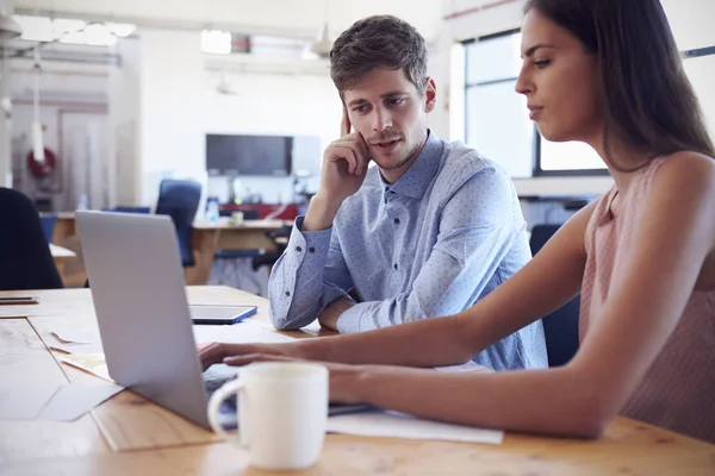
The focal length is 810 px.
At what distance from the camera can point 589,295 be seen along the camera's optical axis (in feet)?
3.92

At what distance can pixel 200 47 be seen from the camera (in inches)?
353

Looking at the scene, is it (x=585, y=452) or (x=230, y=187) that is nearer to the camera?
(x=585, y=452)

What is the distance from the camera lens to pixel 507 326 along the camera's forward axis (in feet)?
4.13

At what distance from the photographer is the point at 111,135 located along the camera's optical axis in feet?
34.8

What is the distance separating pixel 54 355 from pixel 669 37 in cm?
107

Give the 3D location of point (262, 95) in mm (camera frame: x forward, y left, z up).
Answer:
(11961, 1403, 2109)

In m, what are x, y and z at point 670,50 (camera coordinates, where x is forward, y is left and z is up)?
(1.08, -0.42, 0.25)

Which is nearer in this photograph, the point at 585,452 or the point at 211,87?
the point at 585,452

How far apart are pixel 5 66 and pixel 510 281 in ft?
29.9

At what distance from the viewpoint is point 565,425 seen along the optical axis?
822 mm

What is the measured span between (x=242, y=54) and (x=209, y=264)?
4298 mm

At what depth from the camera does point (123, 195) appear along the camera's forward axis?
10016mm

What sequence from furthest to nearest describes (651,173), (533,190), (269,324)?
1. (533,190)
2. (269,324)
3. (651,173)

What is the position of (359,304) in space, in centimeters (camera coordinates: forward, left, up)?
(164, 0, -13)

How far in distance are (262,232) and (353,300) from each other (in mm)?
6185

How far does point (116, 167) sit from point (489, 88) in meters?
5.44

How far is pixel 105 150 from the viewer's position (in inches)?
539

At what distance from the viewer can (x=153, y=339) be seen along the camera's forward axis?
92cm

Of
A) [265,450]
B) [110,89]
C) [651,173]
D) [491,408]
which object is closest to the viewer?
[265,450]

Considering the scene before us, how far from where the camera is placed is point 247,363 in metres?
1.03

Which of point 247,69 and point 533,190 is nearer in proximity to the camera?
point 533,190

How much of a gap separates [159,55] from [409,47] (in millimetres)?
7648
